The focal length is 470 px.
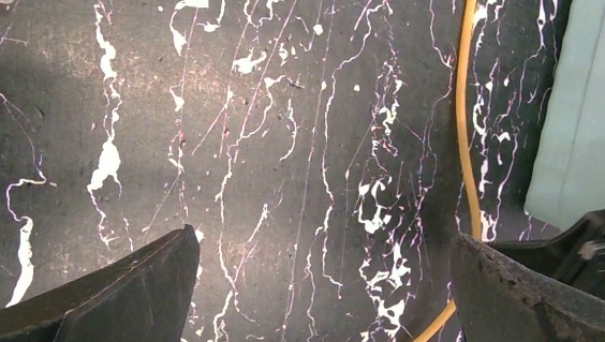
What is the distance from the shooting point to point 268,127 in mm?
300

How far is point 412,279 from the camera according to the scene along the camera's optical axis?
1.245 ft

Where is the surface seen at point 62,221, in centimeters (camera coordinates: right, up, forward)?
(-12.8, -2.7, 25.4)

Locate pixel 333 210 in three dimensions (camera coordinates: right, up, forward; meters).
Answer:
(0.022, -0.029, 0.333)

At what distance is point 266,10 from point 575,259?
24.5cm

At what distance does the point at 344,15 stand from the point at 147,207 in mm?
177

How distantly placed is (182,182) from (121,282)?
7.27 inches

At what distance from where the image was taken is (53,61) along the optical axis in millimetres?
241

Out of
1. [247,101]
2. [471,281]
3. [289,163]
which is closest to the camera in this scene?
[471,281]

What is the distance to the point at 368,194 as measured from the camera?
34.5 cm

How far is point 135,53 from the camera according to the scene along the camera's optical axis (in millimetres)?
258

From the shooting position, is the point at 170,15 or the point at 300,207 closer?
the point at 170,15

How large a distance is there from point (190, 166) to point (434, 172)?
0.20 meters

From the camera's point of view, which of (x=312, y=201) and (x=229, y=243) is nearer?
(x=229, y=243)

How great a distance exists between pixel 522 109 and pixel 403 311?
20.9 cm

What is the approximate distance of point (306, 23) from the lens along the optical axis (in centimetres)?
30.0

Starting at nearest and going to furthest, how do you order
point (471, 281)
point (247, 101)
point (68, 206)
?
point (471, 281), point (68, 206), point (247, 101)

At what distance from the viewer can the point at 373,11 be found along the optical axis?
0.32 m

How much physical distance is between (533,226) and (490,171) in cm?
9.2

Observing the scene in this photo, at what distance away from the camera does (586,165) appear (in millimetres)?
369

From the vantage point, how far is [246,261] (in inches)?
12.12

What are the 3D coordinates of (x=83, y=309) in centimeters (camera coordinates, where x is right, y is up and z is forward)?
(-4.0, -2.5, 8.5)

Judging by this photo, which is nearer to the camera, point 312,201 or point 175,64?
point 175,64
